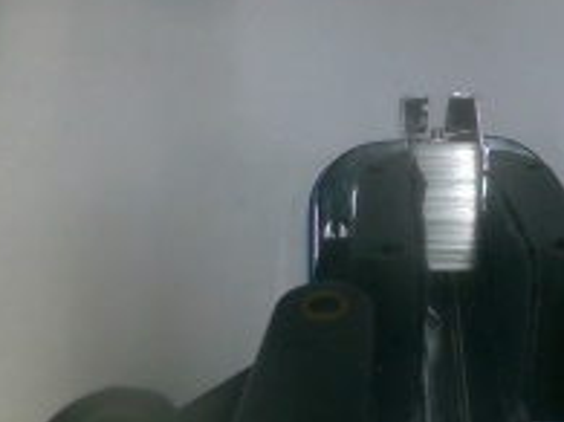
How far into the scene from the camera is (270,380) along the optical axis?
2.41 inches

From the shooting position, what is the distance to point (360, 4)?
17.7 cm

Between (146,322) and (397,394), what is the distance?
87 millimetres

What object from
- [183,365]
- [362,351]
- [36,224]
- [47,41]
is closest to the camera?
[362,351]

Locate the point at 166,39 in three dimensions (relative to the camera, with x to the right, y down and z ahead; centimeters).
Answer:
(-3.2, -4.9, 18.3)

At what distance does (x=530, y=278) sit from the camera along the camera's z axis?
0.072 metres

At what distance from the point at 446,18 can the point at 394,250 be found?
0.115m

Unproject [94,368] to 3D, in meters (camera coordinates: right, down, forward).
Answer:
(-0.040, 0.034, 0.149)

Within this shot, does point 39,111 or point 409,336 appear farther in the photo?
point 39,111

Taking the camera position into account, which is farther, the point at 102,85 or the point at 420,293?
the point at 102,85

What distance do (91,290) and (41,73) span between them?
67 millimetres

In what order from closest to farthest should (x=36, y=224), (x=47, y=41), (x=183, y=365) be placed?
(x=183, y=365) → (x=36, y=224) → (x=47, y=41)

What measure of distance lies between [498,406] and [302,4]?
0.132m

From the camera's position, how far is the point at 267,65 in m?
0.174

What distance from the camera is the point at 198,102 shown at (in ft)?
0.566

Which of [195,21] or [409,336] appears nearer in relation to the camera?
[409,336]

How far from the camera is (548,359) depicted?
0.073 meters

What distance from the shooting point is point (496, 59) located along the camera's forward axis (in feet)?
0.532

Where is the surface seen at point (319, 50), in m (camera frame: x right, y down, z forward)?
(0.011, -0.044, 0.173)

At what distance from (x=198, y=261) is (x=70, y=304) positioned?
1.17 inches

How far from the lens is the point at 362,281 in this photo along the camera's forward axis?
0.249ft

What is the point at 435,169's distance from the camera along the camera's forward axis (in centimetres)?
9.6

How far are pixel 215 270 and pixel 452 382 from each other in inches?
3.02
